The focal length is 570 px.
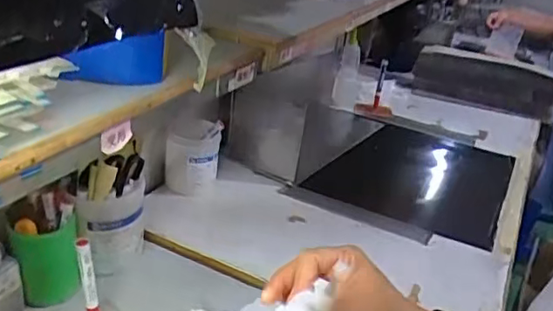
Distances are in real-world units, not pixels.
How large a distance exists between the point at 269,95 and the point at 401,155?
0.441 meters

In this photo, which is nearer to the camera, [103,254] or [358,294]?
[358,294]

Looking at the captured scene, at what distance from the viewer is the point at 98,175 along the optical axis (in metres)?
0.765

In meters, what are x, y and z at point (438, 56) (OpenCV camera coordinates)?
(0.480, -0.294, 1.680)

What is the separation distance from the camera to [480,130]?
1519 mm

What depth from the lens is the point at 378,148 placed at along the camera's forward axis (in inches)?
54.89

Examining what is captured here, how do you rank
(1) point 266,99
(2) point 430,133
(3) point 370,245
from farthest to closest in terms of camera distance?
(2) point 430,133, (1) point 266,99, (3) point 370,245

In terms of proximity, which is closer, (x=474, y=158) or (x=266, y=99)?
(x=266, y=99)

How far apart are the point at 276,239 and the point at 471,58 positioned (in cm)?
105.6

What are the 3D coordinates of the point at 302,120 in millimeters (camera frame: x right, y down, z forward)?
(54, -72, 1190)

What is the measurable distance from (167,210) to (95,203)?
0.874 ft

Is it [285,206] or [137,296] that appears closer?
[137,296]

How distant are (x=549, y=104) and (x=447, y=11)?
100.0 centimetres

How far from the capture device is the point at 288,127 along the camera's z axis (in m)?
1.200

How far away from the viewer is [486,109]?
5.445 feet

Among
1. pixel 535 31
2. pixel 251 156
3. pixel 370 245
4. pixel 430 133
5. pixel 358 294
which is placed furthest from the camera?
pixel 535 31

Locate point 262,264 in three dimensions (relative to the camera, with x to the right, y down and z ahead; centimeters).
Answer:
(-2.7, 20.2, 105.3)

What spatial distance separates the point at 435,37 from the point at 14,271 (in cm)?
171.1

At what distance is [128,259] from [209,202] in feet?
0.873

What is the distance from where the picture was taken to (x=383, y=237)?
40.58 inches

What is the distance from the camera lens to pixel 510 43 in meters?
2.178

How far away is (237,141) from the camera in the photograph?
1.226 metres

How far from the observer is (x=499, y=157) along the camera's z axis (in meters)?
1.410
